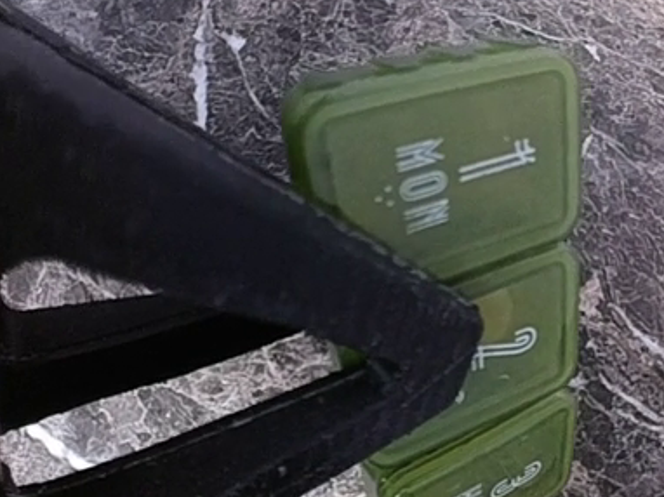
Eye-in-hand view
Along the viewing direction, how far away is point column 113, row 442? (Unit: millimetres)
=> 186
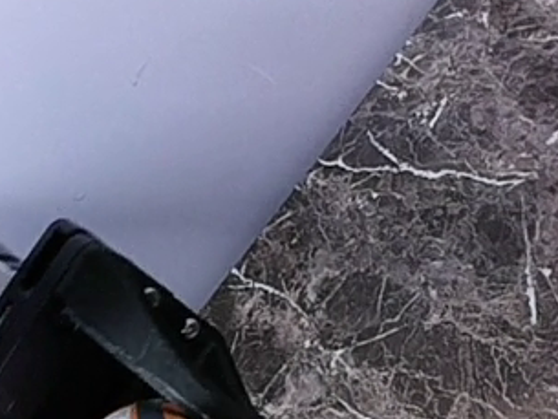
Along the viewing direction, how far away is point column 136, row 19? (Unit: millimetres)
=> 648
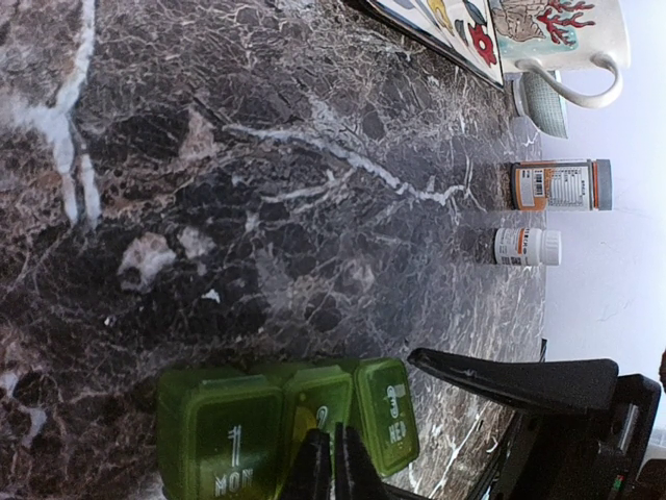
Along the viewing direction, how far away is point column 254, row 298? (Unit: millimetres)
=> 109
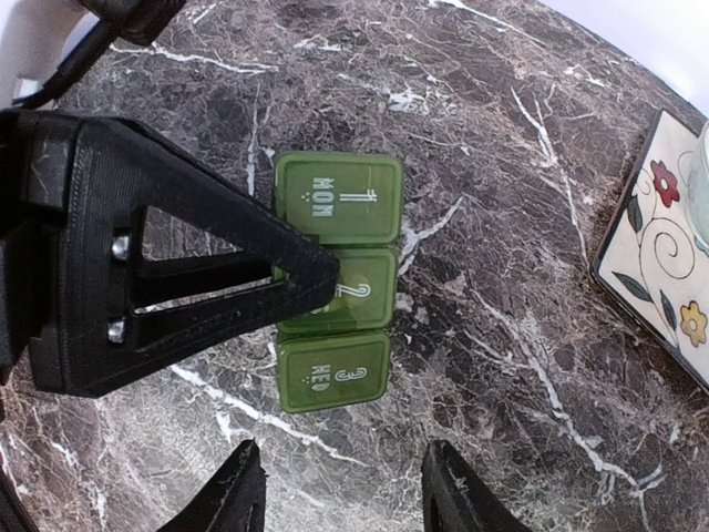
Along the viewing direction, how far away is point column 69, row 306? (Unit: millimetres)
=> 65
